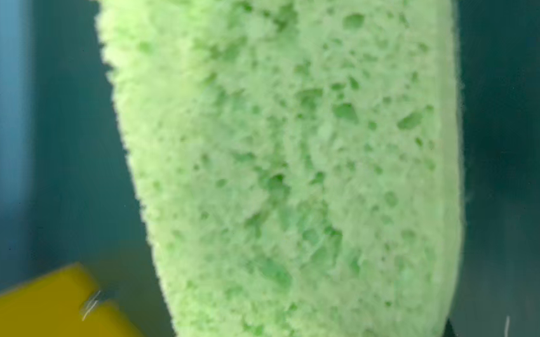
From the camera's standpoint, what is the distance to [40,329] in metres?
0.284

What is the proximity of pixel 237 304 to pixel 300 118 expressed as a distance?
4.3 cm

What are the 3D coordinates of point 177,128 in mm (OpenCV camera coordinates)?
(-17, -8, 95)

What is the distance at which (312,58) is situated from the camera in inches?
2.98

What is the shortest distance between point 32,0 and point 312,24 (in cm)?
27.8

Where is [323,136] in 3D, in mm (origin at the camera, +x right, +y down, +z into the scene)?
(10, -6, 80)

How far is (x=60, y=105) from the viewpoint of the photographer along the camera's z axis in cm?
30.1

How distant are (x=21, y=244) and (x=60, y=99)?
126 millimetres

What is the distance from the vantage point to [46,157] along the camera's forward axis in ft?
1.091

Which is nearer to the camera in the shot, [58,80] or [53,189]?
[58,80]

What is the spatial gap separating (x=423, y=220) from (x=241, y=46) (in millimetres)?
45

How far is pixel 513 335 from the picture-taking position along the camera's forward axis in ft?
0.375

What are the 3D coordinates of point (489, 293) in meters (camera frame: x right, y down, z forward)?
(0.063, 0.035, 0.117)

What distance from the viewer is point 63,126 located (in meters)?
0.304

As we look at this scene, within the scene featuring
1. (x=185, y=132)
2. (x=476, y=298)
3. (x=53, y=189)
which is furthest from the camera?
(x=53, y=189)

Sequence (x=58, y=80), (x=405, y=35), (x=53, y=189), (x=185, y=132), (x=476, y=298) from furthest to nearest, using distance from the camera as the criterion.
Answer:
1. (x=53, y=189)
2. (x=58, y=80)
3. (x=476, y=298)
4. (x=185, y=132)
5. (x=405, y=35)

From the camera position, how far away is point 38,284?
309mm

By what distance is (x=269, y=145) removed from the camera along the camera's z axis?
0.086m

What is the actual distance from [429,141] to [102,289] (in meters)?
0.272

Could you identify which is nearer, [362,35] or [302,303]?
[362,35]

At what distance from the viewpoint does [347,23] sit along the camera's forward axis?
0.231 feet

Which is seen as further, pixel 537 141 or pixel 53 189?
pixel 53 189

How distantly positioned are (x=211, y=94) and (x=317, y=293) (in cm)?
4.3
